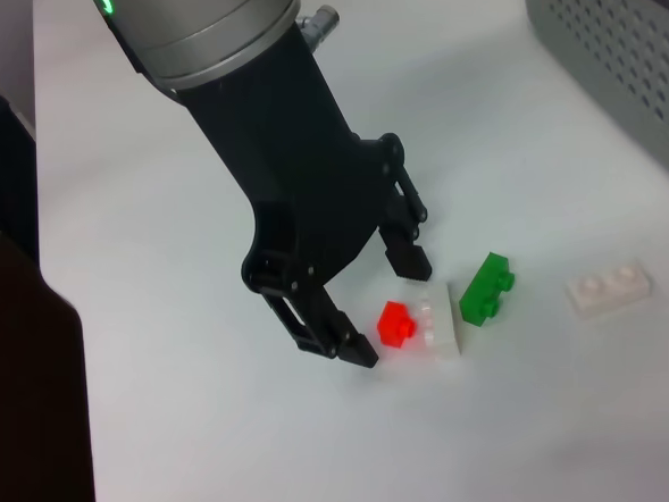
- Find the depth of the red block near (396, 323). Use a full sentence.
- The camera sees the red block near (396, 323) at a depth of 31.5 cm.
- Say which is nearer to the lens: the surface at (436, 483) or the surface at (502, 176). Use a full sentence.
- Of the surface at (436, 483) and the surface at (502, 176), the one in front from the camera's view is the surface at (436, 483).
- Which is the far one, the surface at (359, 309) or the surface at (468, 454)? Use a full sentence.
- Of the surface at (359, 309) and the surface at (468, 454), the one farther from the camera is the surface at (359, 309).
- The surface at (568, 161) vs the surface at (571, 486), which is nearer the lens? Use a full sentence.
- From the camera's viewpoint, the closer of the surface at (568, 161) and the surface at (571, 486) is the surface at (571, 486).
- camera to the surface at (38, 0) distance pls
Use a full sentence.
- Along the camera's viewing axis, the surface at (38, 0) is 67.1 cm out.
- How far apart are the red block near (396, 323) and the surface at (468, 454) in real space, point to point? Use a full sentence.
- The segment joining the red block near (396, 323) and the surface at (468, 454) has a length of 6.6 cm.
